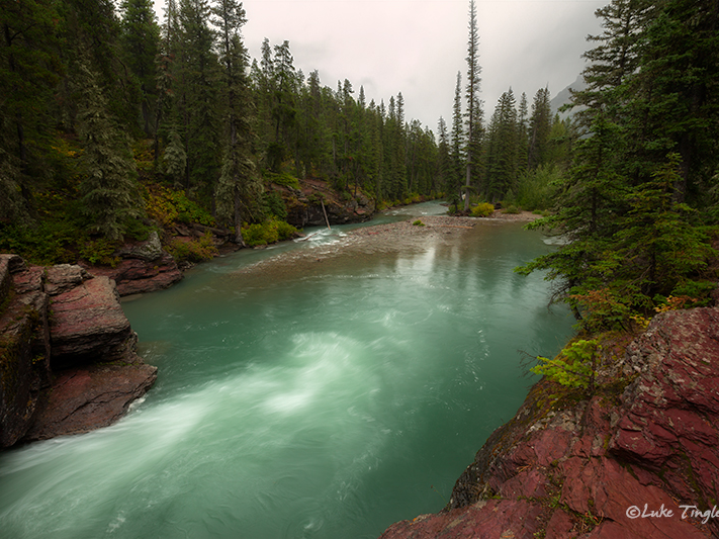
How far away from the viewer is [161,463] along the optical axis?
5.65m

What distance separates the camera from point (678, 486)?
237 centimetres

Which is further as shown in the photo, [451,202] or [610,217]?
[451,202]

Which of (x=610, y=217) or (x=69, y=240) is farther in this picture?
(x=69, y=240)

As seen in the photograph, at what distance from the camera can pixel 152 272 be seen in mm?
15550

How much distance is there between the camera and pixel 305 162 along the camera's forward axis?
1874 inches

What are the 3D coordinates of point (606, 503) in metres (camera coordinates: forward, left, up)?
(2.40, -1.92, -1.82)

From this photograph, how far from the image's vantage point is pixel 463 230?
105 ft

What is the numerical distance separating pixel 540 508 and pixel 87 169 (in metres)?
19.1

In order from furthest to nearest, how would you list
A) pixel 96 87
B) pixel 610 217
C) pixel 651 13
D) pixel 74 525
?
pixel 96 87
pixel 651 13
pixel 610 217
pixel 74 525

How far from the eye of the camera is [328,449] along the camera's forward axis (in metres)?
6.22

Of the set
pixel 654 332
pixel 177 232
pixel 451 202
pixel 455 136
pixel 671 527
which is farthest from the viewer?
pixel 451 202

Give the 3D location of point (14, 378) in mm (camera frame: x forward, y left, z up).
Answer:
(5485, 6568, -2071)

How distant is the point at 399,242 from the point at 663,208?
21.9 m

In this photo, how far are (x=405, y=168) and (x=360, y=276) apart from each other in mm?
56584

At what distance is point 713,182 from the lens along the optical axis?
10837 millimetres

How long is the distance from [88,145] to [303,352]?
46.3ft

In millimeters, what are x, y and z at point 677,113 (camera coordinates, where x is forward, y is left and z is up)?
(8663, -8868, 4370)

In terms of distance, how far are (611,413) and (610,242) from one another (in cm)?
546

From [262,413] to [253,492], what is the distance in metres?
2.09

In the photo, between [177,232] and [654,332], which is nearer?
[654,332]

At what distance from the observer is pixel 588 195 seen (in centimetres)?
746

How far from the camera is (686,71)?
26.3ft
